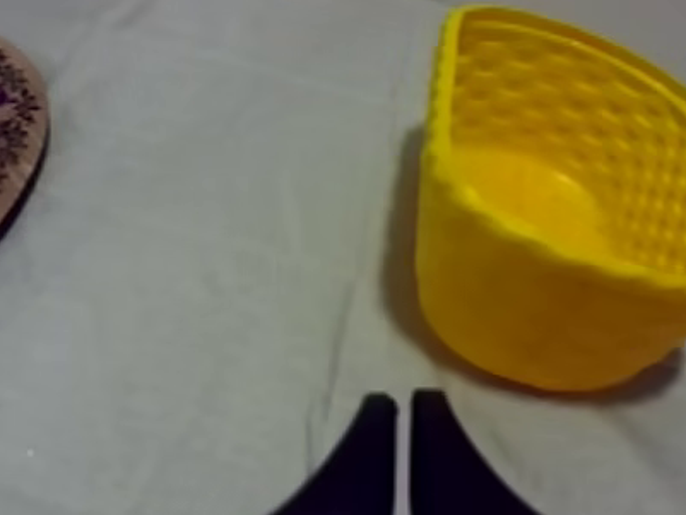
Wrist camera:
Query: Measure the yellow basket seen at [584, 221] to the spot at [673, 236], straight line. In inches, please.
Result: 2.9
Query: What depth would a depth sensor at the camera report for the yellow basket seen at [584, 221]? In inches, please.
Result: 16.5
Query: Say the depth of the spot at [161, 221]. In inches, please.
Result: 13.7
Query: How far away from the viewer does the spot at [182, 62] sit? In inches, please.
Result: 17.6
Query: which is nearer, the spot at [7, 363] or the spot at [673, 236]
Result: spot at [7, 363]
Query: Tell me the distance between the camera and the spot at [14, 457]. In inches, please.
Result: 9.6
Query: Are the camera and the spot at [28, 408] less than 4.1 inches apart?
Result: no
Query: If I drew a straight line from the spot at [28, 408] to the spot at [161, 221], how long would it be? In inches, please.
Result: 5.0
